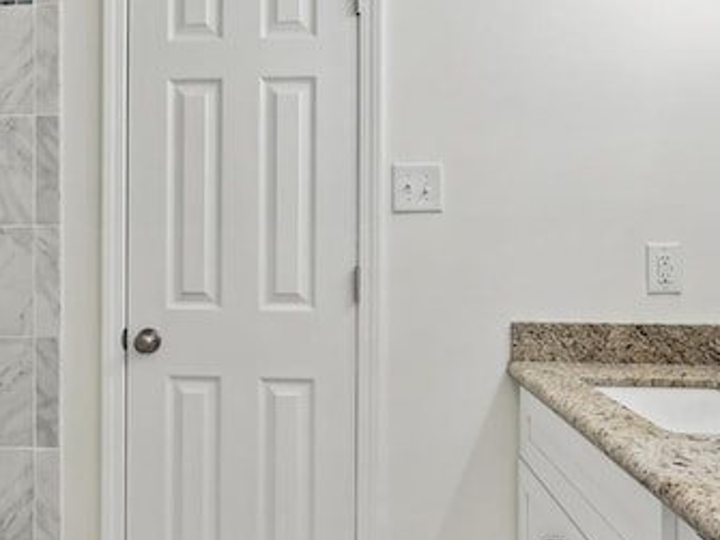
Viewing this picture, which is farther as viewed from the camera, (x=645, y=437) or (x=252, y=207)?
(x=252, y=207)

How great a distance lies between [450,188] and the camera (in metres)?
1.74

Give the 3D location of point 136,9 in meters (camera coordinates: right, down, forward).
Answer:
(-0.60, -0.69, 1.68)

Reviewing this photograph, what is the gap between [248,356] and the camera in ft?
5.69

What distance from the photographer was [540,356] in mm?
1774

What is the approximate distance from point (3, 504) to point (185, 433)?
54 cm

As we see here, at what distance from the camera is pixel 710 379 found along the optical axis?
5.27ft

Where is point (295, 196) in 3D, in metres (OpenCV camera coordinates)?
(-0.17, -0.19, 1.71)

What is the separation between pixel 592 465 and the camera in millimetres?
1252

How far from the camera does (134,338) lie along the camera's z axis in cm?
172

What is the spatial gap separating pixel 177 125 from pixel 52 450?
3.04 ft

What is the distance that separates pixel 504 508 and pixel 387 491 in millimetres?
297

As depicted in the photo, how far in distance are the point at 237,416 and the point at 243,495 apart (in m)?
0.20

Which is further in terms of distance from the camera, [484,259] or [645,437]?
[484,259]

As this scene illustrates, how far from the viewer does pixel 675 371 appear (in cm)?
169

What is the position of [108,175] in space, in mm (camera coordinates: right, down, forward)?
(-669, -251, 1694)

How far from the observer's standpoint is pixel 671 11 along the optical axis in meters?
1.74

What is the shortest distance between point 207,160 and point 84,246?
0.40 metres

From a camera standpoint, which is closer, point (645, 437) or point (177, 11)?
point (645, 437)

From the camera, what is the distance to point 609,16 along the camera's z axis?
1733 millimetres

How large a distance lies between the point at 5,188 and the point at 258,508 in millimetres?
1081
